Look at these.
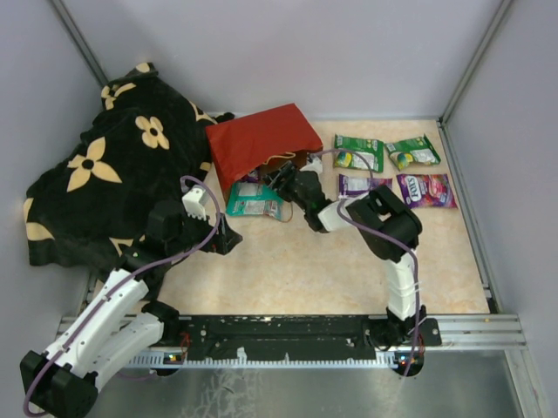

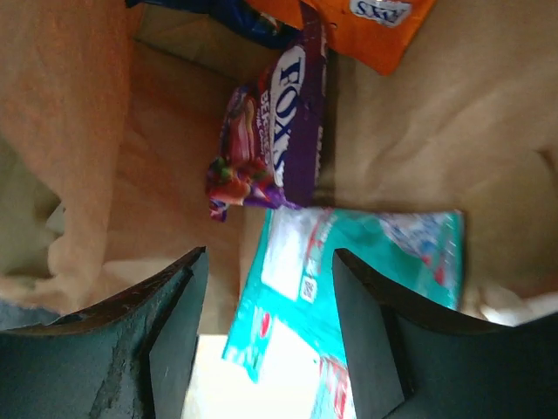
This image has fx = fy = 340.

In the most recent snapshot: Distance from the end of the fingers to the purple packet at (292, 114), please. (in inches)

4.0 inches

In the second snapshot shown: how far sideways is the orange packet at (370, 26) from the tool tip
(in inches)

2.3 inches right

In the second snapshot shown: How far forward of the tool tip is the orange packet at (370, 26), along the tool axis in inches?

5.3 inches

